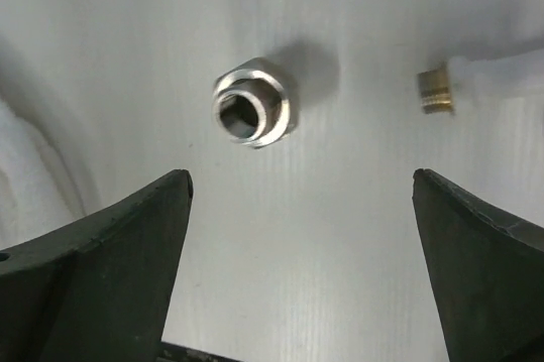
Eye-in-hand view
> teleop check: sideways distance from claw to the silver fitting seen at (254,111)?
The lateral shift required before the jaws line up with the silver fitting seen at (254,111) is 2.1 cm to the left.
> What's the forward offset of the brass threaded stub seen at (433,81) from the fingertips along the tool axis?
Along the gripper's pointing direction, the brass threaded stub seen at (433,81) lies ahead of the fingertips by 5.4 cm.
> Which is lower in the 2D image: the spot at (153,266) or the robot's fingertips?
The spot at (153,266) is lower in the 2D image.
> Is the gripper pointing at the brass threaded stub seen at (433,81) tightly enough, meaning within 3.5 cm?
no
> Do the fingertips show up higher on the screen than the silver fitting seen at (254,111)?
No.
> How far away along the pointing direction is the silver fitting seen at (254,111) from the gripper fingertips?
Ignoring sideways offset, the silver fitting seen at (254,111) is ahead of the fingertips along the gripper's axis by 4.8 cm.
